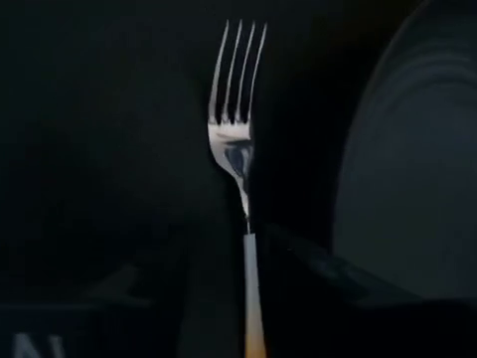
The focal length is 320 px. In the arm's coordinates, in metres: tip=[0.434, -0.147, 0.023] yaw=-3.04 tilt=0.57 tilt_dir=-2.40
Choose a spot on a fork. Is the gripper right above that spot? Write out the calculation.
Fork: at (237, 149)
Spot straight below the gripper: (200, 228)
Gap right in the image: about 0.013 m
Gap up in the image: about 0.032 m
Image right, in the arm's axes = (cos(yaw), sin(yaw)) = (cos(-3.04), sin(-3.04)) = (-0.995, -0.101)
Image up, in the arm's axes = (-sin(yaw), cos(yaw)) = (0.101, -0.995)
Move = gap right * image right + gap up * image up = 0.013 * (-0.995, -0.101) + 0.032 * (0.101, -0.995) = (-0.010, -0.033) m
Goal = tip + move = (0.434, -0.147) + (-0.010, -0.033) = (0.424, -0.180) m
Length of the move = sqrt((-0.010)^2 + (-0.033)^2) = 0.034 m
Lined up (within 0.02 m)? 0.034 >= 0.02, so no
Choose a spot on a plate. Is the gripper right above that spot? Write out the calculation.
Plate: at (433, 158)
Spot straight below the gripper: (200, 228)
Gap right in the image: about 0.143 m
Gap up in the image: about 0.031 m
Image right, in the arm's axes = (cos(yaw), sin(yaw)) = (cos(-3.04), sin(-3.04)) = (-0.995, -0.101)
Image up, in the arm's axes = (-sin(yaw), cos(yaw)) = (0.101, -0.995)
Move = gap right * image right + gap up * image up = 0.143 * (-0.995, -0.101) + 0.031 * (0.101, -0.995) = (-0.139, -0.045) m
Goal = tip + move = (0.434, -0.147) + (-0.139, -0.045) = (0.295, -0.192) m
Length of the move = sqrt((-0.139)^2 + (-0.045)^2) = 0.146 m
Lined up (within 0.02 m)? 0.146 >= 0.02, so no
